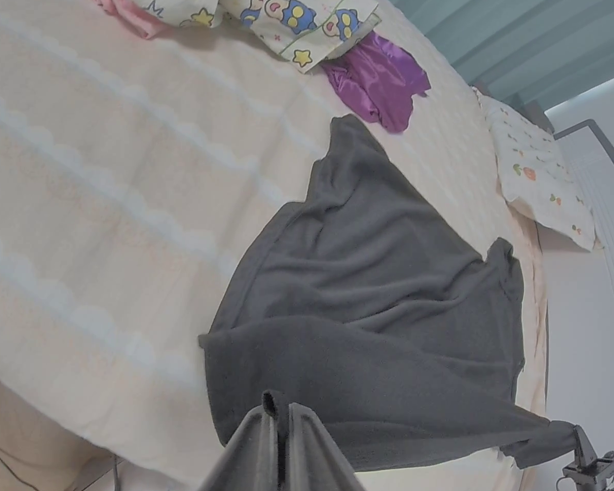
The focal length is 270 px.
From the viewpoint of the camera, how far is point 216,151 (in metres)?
0.20

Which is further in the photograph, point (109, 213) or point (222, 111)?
point (222, 111)

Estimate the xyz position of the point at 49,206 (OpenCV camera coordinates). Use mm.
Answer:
(-159, -29, 121)

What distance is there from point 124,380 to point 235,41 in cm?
34.4

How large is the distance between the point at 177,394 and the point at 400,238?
263 millimetres

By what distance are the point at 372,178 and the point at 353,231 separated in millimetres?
74

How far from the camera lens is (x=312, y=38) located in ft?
0.90

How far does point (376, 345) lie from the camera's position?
19.9 centimetres

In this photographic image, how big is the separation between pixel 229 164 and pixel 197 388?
0.17m

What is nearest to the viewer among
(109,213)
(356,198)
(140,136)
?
(109,213)

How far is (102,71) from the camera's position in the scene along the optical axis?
0.16 metres

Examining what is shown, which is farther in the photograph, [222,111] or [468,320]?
[468,320]

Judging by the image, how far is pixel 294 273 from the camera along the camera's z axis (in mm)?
209

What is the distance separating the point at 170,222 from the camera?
0.546 ft

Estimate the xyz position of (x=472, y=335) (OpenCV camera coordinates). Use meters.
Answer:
(0.246, 0.126, 0.346)

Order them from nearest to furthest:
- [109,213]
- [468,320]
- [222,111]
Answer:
[109,213] → [222,111] → [468,320]

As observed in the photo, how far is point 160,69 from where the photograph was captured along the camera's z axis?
19.6 cm

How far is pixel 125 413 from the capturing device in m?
0.12

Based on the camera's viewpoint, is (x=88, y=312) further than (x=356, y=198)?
No

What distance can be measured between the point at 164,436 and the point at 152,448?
0.47 inches

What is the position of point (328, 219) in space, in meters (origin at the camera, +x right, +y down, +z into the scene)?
(0.020, -0.024, 0.245)

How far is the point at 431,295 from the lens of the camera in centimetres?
29.6

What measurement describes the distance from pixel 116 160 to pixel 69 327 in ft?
0.38
